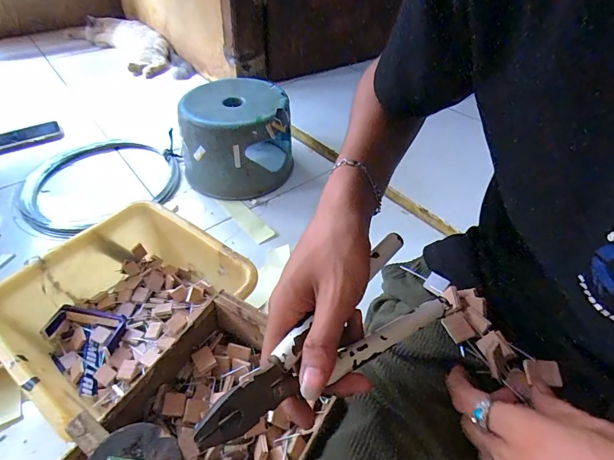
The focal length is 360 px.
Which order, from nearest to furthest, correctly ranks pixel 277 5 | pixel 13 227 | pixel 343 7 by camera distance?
pixel 13 227, pixel 277 5, pixel 343 7

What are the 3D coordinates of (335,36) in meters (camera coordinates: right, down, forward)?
(0.093, -0.670, 1.275)

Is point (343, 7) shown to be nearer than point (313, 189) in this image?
No

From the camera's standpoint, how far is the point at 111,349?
18.10 inches

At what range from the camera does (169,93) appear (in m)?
1.18

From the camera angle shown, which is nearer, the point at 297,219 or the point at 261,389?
the point at 261,389

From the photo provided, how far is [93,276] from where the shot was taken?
1.723 feet

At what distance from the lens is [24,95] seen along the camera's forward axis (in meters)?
1.13

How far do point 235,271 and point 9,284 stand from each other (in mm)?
289

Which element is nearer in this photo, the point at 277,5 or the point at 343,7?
the point at 277,5

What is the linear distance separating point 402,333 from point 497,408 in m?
0.07

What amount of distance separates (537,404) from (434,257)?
7.15 inches

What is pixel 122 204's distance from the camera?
132.2cm

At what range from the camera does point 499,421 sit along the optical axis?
0.25 m

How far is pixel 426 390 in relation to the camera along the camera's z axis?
31.5 centimetres

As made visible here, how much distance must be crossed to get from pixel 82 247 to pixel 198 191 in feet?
0.95

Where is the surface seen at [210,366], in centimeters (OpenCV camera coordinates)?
(-9.7, 13.6, 35.4)

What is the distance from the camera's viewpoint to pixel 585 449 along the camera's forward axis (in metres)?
0.22

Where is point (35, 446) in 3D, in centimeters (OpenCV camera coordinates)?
(-32.8, 26.2, 41.3)

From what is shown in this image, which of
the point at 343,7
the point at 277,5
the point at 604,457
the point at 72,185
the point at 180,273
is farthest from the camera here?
the point at 72,185

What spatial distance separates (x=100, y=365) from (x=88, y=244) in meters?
0.17

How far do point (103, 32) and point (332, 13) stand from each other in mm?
770

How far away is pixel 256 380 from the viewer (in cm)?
23.1
